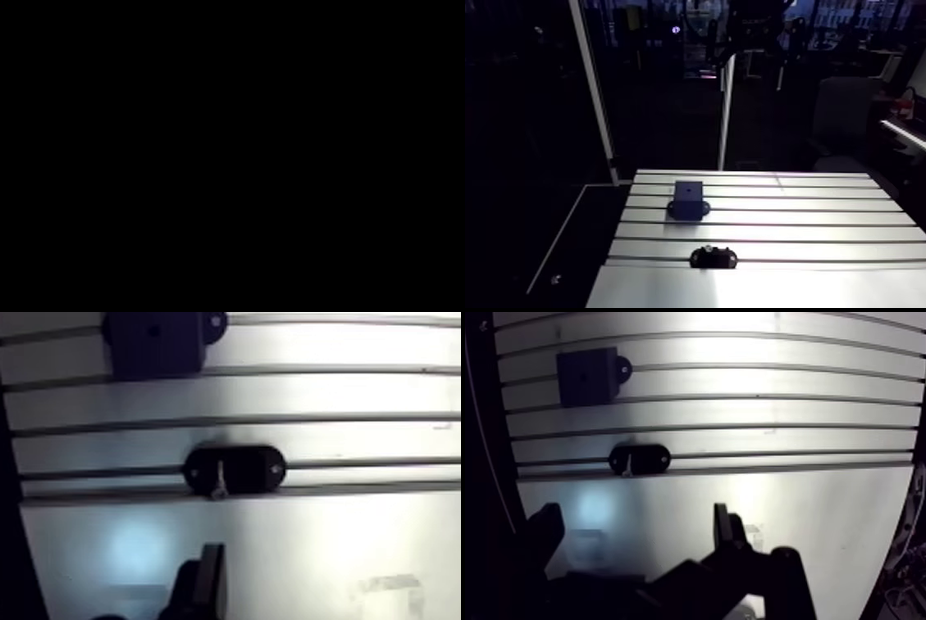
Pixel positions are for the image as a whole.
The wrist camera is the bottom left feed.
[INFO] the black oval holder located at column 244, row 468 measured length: 11 cm
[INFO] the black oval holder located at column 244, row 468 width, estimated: 5 cm
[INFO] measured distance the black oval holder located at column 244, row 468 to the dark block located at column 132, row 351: 17 cm
